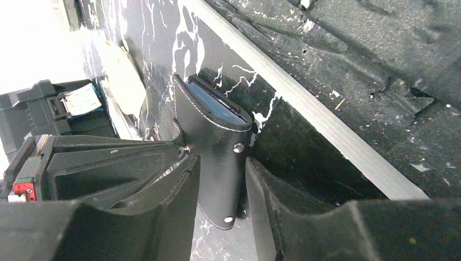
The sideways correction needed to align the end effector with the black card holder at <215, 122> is 0.004 m left.
